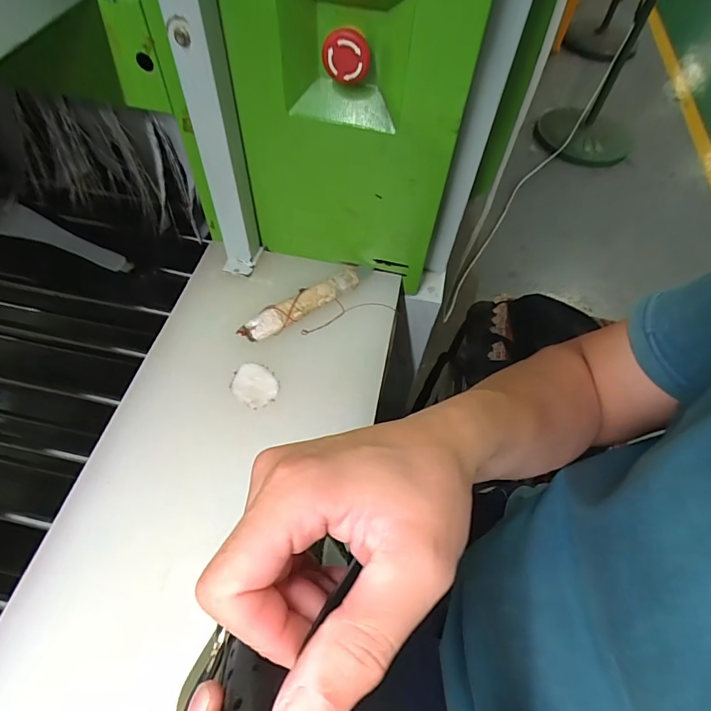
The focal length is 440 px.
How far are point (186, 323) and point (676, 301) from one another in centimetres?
43.7

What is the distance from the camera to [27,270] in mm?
524

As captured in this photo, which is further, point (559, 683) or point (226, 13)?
point (226, 13)

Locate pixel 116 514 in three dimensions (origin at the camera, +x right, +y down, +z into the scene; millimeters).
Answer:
(-202, 134, 368)

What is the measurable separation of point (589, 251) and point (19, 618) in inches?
69.74

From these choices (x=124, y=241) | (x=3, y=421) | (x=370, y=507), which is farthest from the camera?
(x=3, y=421)

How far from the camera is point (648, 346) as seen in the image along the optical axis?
302 millimetres

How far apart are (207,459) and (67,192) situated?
14.38 inches

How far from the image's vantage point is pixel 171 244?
1.833ft

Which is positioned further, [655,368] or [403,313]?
[403,313]

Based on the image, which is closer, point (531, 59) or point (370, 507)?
point (370, 507)

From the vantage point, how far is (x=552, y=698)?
11.53 inches

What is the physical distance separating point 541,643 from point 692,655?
0.361ft

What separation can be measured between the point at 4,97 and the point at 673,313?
25.13 inches

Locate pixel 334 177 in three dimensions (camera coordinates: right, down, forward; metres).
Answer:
(-0.021, -0.172, 0.421)

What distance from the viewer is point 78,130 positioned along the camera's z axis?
0.469m

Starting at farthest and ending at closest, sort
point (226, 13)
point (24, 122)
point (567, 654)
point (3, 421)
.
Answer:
point (3, 421)
point (24, 122)
point (226, 13)
point (567, 654)

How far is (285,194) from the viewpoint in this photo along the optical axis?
0.464 metres

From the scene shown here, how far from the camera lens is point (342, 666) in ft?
0.456

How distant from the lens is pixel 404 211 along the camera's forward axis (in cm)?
44.7

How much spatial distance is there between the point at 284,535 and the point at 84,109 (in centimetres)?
49.3

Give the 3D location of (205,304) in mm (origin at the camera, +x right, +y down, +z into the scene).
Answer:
(-166, -57, 483)

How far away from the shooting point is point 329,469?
0.171 meters
